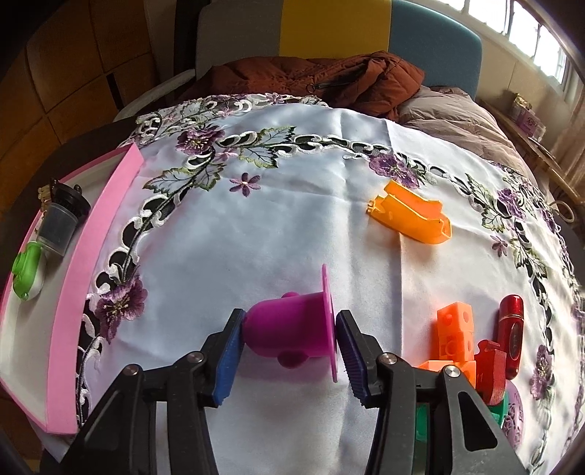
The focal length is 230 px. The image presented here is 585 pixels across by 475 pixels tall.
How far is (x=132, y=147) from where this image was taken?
187mm

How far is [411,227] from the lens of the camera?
15.6cm

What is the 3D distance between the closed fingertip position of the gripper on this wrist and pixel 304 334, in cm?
3.5

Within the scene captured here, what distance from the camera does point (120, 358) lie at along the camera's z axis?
105 millimetres

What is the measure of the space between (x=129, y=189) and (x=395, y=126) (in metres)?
0.35

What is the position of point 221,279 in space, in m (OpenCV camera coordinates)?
(-0.045, 0.015, 0.140)

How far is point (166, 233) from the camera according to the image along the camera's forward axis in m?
0.16

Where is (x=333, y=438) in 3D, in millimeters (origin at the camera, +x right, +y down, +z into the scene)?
(23, 100, 91)

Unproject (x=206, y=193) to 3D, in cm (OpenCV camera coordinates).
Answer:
(-7.1, -5.2, 17.4)

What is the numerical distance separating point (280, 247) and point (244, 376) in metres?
0.09

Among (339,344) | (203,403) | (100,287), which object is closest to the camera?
(203,403)

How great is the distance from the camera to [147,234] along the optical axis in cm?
16.7

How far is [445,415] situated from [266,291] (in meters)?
0.12

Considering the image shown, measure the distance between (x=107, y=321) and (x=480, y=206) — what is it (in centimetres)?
38.7

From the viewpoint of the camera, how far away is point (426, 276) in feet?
0.48

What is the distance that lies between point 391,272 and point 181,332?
0.14m

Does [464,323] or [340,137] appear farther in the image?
[340,137]

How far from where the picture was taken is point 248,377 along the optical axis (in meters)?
0.11

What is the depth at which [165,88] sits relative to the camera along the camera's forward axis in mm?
555

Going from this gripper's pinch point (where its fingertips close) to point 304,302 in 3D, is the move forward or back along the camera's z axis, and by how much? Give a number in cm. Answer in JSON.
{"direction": "back", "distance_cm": 2.8}

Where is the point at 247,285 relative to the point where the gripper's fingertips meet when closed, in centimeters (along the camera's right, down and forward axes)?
(-2.8, -1.8, 1.0)

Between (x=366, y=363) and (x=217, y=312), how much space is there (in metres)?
0.09

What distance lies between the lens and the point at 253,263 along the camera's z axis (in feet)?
0.48

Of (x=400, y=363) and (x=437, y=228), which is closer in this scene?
(x=400, y=363)

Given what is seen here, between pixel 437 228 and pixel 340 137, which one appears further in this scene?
pixel 340 137

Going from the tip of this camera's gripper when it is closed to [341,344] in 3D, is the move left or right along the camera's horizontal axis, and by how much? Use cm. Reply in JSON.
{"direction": "right", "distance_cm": 2.4}

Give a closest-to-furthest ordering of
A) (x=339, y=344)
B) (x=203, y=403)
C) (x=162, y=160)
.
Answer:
(x=203, y=403)
(x=339, y=344)
(x=162, y=160)
